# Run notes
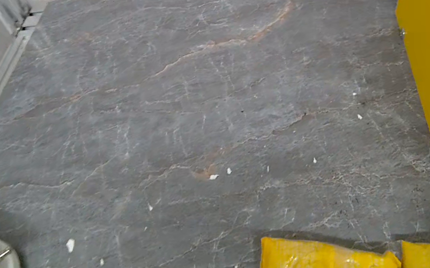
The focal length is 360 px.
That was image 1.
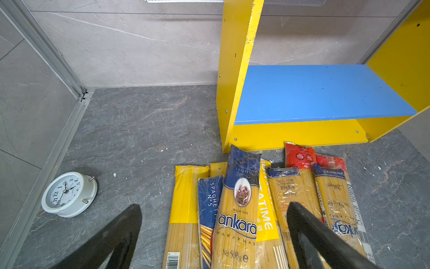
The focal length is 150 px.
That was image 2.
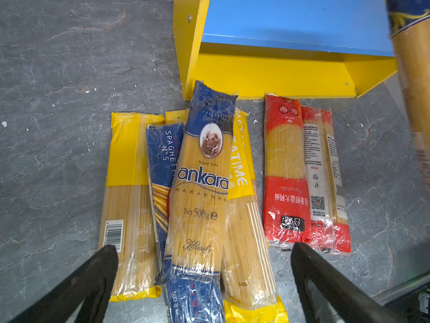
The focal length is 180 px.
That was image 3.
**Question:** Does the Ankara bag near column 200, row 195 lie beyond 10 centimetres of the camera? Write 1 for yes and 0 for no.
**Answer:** 1

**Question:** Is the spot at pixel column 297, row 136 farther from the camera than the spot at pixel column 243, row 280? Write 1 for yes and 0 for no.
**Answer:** 1

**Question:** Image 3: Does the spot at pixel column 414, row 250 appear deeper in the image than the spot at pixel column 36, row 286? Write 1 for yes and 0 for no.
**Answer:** 1

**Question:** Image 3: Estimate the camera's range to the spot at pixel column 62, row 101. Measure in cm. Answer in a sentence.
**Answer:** The spot at pixel column 62, row 101 has a depth from the camera of 30.5 centimetres.

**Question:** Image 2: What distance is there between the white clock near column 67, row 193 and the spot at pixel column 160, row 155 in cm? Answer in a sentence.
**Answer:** The direct distance between the white clock near column 67, row 193 and the spot at pixel column 160, row 155 works out to 20.7 centimetres.

